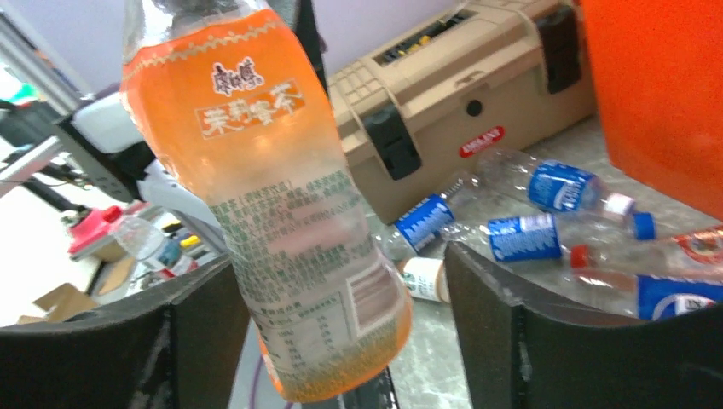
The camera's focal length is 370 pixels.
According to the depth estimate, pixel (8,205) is 2753 millimetres from the camera.
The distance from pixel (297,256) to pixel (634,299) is 350 millimetres.
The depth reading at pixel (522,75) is 513 millimetres.
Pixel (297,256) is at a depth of 103 millimetres.
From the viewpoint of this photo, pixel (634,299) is 328 millimetres away.
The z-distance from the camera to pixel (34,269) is 2687 millimetres.
